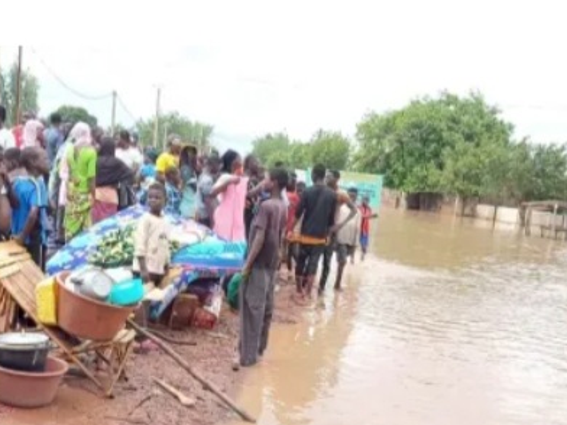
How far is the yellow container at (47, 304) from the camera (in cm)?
474.6
